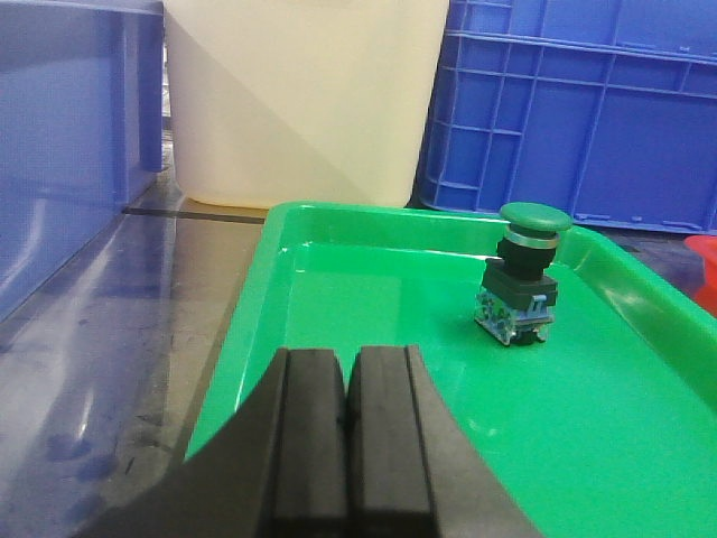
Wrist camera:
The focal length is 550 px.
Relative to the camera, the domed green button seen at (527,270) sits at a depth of 30.1 centimetres.
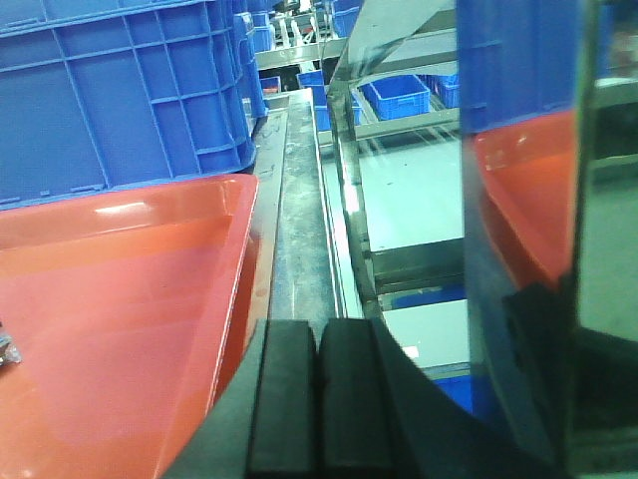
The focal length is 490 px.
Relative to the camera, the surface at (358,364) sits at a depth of 9.5 centimetres.
